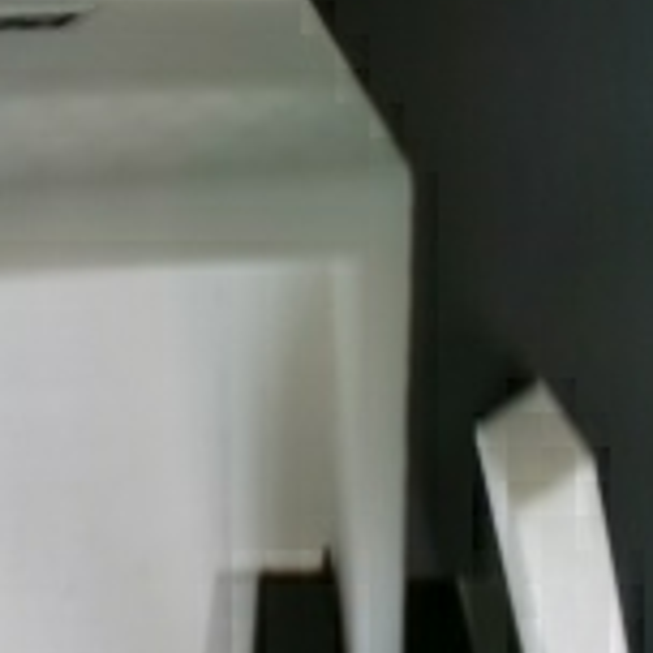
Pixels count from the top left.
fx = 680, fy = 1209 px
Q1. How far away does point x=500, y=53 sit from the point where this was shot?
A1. 18.1 cm

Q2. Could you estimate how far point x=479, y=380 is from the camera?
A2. 19.7 cm

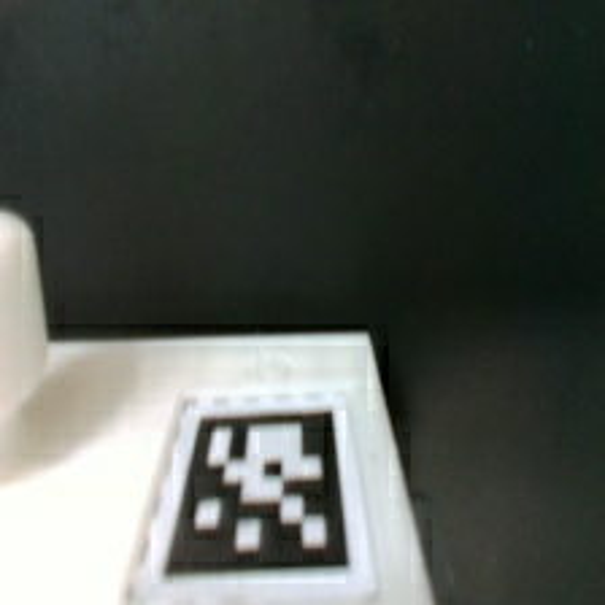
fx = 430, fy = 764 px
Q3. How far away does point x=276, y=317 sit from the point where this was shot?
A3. 8.3 cm

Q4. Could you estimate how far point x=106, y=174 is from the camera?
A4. 7.9 cm

